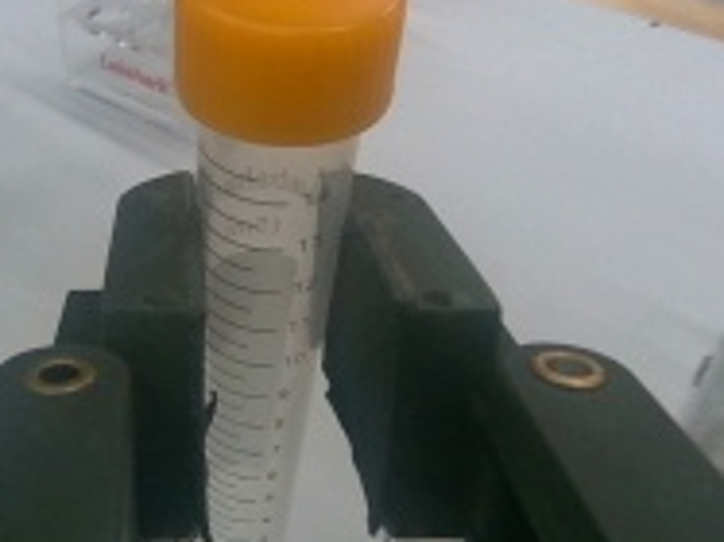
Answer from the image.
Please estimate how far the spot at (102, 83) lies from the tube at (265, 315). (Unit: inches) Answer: 11.3 inches
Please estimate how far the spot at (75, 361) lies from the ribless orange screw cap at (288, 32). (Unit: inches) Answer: 1.2 inches
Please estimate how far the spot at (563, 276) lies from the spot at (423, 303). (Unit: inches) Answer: 9.1 inches
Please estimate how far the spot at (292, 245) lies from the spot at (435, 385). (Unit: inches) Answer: 0.7 inches
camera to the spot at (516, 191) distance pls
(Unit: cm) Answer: 33.3 centimetres
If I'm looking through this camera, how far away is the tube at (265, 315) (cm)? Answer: 8.4 centimetres
